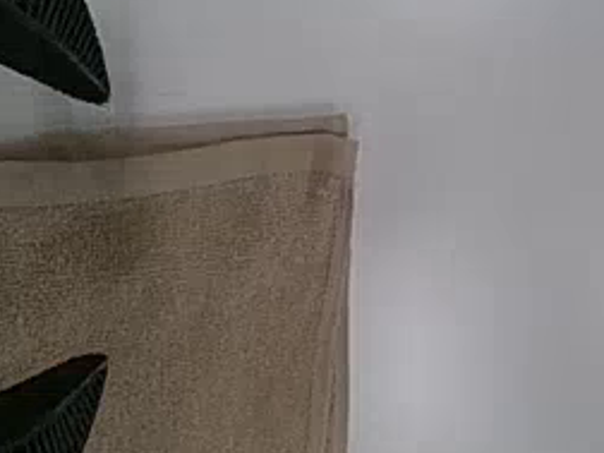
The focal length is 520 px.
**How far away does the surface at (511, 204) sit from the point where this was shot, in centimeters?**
29.1 cm

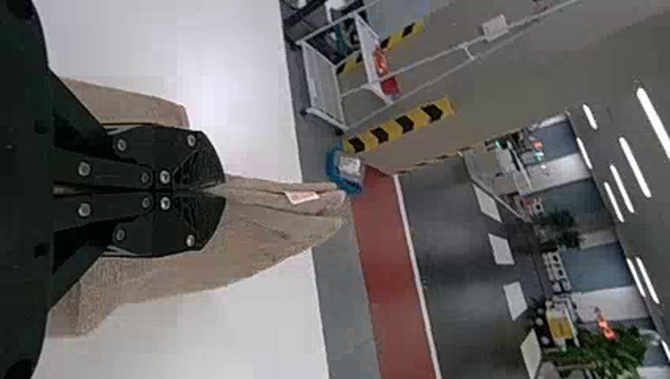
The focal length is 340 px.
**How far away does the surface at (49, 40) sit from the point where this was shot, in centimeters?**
32.3 cm

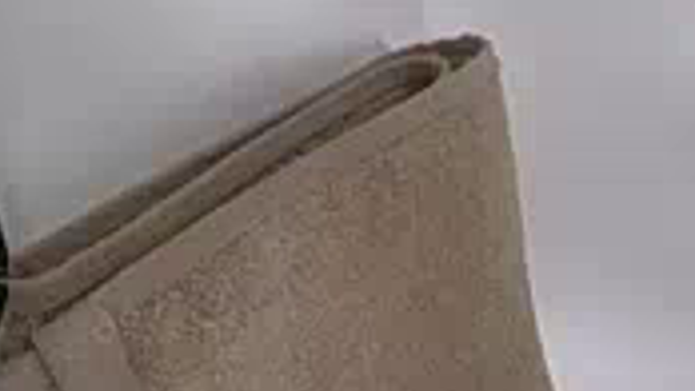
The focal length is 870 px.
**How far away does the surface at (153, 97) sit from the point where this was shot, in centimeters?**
24.6 cm

